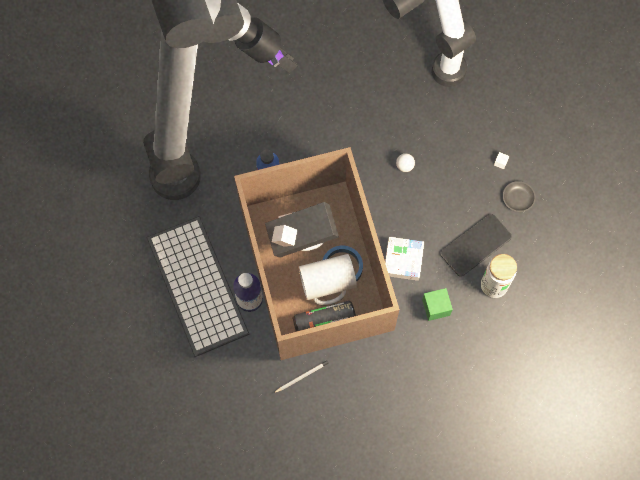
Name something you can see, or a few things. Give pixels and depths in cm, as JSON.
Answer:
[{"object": "phone", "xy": [475, 245], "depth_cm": 253.7}, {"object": "bottle", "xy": [248, 292], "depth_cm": 238.7}]

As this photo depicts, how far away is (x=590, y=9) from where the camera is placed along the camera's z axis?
9.009 feet

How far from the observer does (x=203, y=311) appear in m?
2.480

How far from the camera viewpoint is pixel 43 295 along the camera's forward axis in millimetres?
2510

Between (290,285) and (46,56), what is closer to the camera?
(290,285)

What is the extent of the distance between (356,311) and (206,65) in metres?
0.709

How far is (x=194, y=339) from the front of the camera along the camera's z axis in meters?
2.458

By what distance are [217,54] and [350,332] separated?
784 mm

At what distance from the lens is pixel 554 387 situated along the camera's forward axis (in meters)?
2.438

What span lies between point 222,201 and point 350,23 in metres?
0.553

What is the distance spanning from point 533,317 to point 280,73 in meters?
0.831

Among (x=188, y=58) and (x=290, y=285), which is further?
(x=290, y=285)

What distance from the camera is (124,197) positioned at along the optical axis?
2587 millimetres

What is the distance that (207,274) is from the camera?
2.507 m

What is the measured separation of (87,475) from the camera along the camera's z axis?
2.379m

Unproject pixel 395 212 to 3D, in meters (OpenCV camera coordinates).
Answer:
(0.173, -0.063, 2.573)

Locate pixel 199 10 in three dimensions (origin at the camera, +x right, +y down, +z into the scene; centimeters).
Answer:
(-20.7, -39.4, 192.6)

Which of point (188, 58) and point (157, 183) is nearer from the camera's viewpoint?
point (188, 58)
